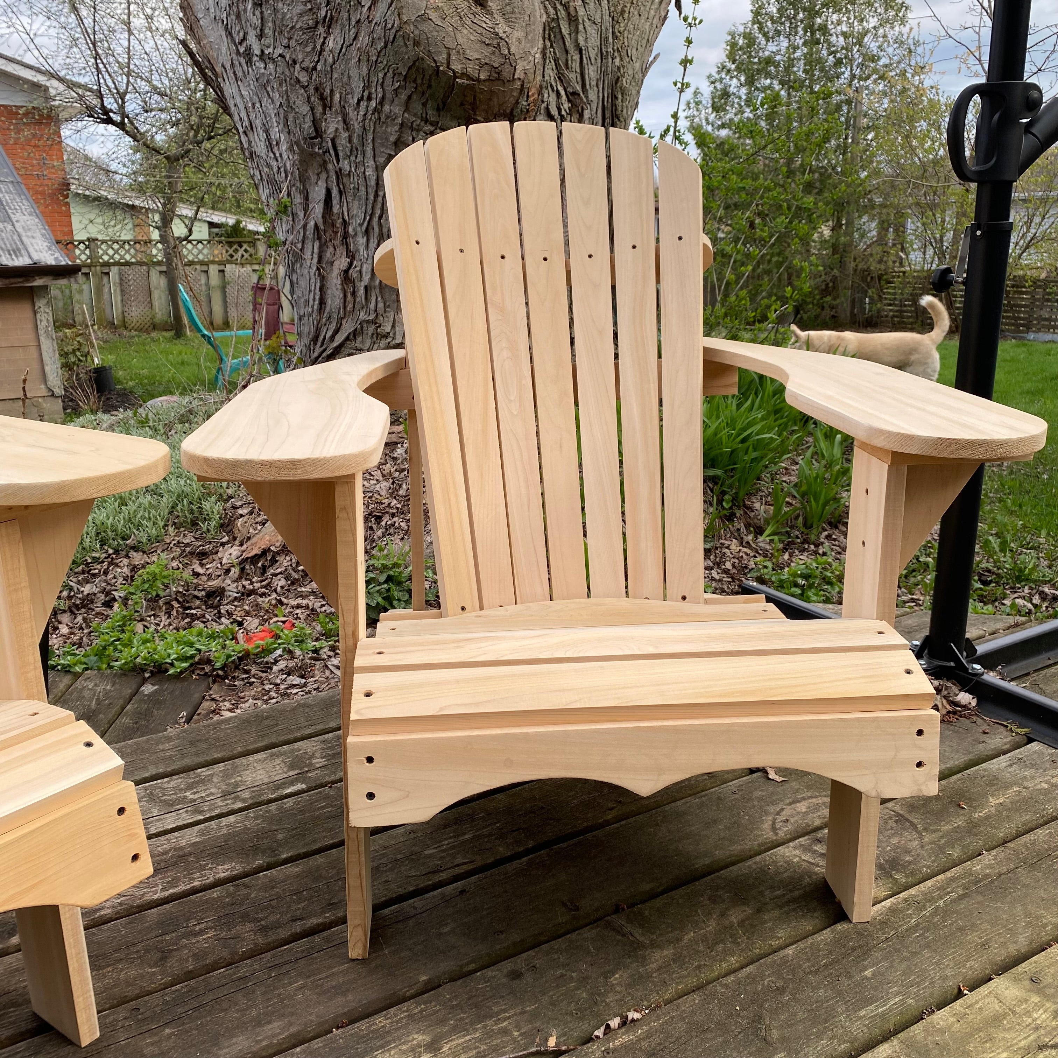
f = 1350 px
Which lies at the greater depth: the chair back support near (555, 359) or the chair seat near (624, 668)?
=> chair back support
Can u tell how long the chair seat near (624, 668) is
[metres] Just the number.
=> 0.54
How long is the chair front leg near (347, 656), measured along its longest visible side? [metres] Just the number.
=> 0.49
